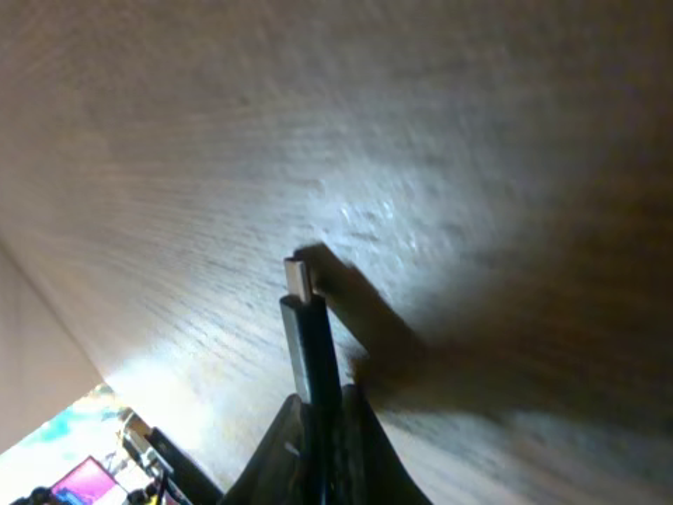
Query: How far does the point at (640, 484) lie from the point of view of this shot? (in m) Roughly is fine.
Result: 0.06
Query: How far does the point at (335, 442) lie from the point of view of this shot? (in m) Roughly is fine.
Result: 0.08
Query: How far does the point at (450, 323) lie from the point of view of this shot? (in m) Roughly is fine.
Result: 0.06
Query: How far does the point at (145, 162) lie from the point of view of this shot? (in m) Roughly is fine.
Result: 0.11
Query: How far does the point at (105, 146) lie from the point of view of this shot? (in m) Roughly is fine.
Result: 0.12
Query: How far does the point at (230, 220) lie from the point of view of this shot? (in m) Roughly is fine.
Result: 0.09
